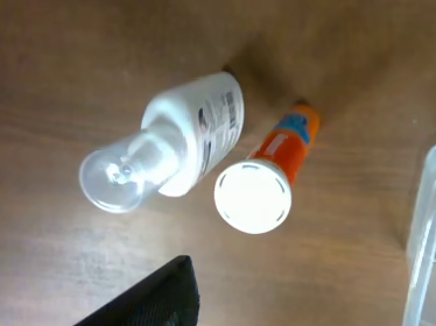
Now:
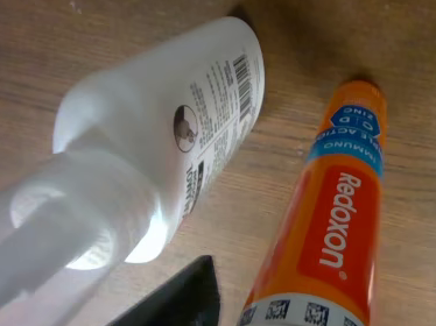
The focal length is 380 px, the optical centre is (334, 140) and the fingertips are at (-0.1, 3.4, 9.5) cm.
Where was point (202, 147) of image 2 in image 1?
[210, 133]
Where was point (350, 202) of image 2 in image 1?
[282, 140]
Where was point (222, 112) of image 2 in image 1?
[220, 118]
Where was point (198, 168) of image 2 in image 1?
[208, 144]
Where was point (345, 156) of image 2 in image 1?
[284, 130]
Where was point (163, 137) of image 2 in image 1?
[193, 121]
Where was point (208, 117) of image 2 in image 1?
[213, 118]
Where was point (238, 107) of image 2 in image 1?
[228, 120]
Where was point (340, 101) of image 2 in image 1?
[287, 113]
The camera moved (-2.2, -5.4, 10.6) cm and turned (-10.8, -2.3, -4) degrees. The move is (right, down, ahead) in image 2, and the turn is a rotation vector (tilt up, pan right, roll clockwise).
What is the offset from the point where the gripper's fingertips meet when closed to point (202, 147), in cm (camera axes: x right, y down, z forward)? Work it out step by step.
Match in image 1: (210, 133)
Lens distortion: small
Without the rotation = (210, 133) rotated by (10.8, 2.3, 4) degrees = (227, 53)
Disparity in y = 53 − 147 = -94 px
Pixels from centre = 53 − 140 = -87 px
Depth = (focal length × move down − pixels from centre × move ahead) / disparity = (380 × (-5.4) − (-87) × 10.6) / (-94) = (-2052 − (-922.2)) / (-94) = -1129.8 / (-94) = 12.0 cm
Right of the camera = (x − centre x) × depth / focal length = (202 − 334) × 12.0 / 380 = -4.2 cm
Down from the camera = (y − centre y) × depth / focal length = (147 − 140) × 12.0 / 380 = 0.2 cm
From the fingertips = (right, down, depth) − fingertips = (-4.2, 0.2, 12.0) − (-0.1, 3.4, 9.5) = (-4.1, -3.2, 2.5) cm
Between the fingers? no
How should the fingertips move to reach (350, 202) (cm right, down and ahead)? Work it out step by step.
Match in image 1: (282, 140)
Lens distortion: small
Without the rotation = (282, 140) rotated by (10.8, 2.3, 4) degrees = (299, 65)
Disparity in y = 65 − 202 = -137 px
Pixels from centre = 65 − 140 = -75 px
Depth = (focal length × move down − pixels from centre × move ahead) / disparity = (380 × (-5.4) − (-75) × 10.6) / (-137) = (-2052 − (-795)) / (-137) = -1257 / (-137) = 9.2 cm
Right of the camera = (x − centre x) × depth / focal length = (350 − 334) × 9.2 / 380 = 0.4 cm
Down from the camera = (y − centre y) × depth / focal length = (202 − 140) × 9.2 / 380 = 1.5 cm
From the fingertips = (right, down, depth) − fingertips = (0.4, 1.5, 9.2) − (-0.1, 3.4, 9.5) = (0.5, -1.9, -0.3) cm
Between the fingers? no
